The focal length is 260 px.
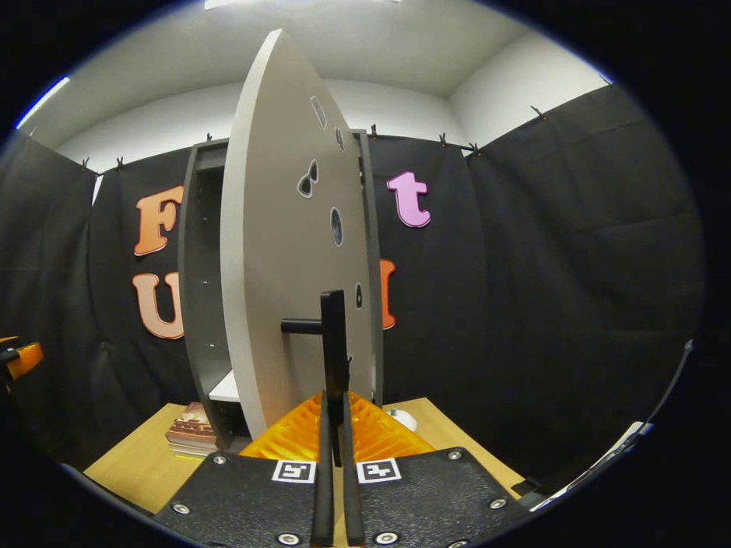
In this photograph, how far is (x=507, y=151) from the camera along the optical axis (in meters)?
0.936

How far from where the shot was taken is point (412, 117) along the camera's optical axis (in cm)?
152.5

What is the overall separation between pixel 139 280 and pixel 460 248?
141.7 centimetres

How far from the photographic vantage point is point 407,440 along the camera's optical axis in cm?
8.0

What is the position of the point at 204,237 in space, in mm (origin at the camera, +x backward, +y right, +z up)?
(-444, -339, 93)

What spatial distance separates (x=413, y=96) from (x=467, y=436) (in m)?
2.458

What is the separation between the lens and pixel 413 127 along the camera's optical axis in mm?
1514

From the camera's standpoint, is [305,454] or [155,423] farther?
[155,423]

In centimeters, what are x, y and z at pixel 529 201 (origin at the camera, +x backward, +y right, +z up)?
(-86.5, 71.9, 35.2)

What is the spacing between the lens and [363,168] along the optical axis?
47.4 centimetres

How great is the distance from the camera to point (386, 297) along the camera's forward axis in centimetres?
101.9

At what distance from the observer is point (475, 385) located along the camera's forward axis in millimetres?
1041

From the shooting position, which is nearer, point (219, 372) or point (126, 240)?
point (219, 372)

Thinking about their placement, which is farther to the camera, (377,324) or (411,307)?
(411,307)

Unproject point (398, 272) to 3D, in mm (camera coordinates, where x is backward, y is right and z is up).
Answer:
(-1036, 138, 6)

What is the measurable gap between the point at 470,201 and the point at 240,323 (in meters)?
1.270

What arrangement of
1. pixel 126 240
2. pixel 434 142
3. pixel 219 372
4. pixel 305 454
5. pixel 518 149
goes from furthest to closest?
1. pixel 434 142
2. pixel 518 149
3. pixel 126 240
4. pixel 219 372
5. pixel 305 454

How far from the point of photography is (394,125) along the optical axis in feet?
4.840

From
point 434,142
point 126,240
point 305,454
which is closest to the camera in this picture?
point 305,454

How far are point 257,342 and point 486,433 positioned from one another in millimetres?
1370

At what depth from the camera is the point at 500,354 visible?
38.73 inches

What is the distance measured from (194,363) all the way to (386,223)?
35.88 inches

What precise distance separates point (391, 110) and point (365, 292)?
179.8 cm
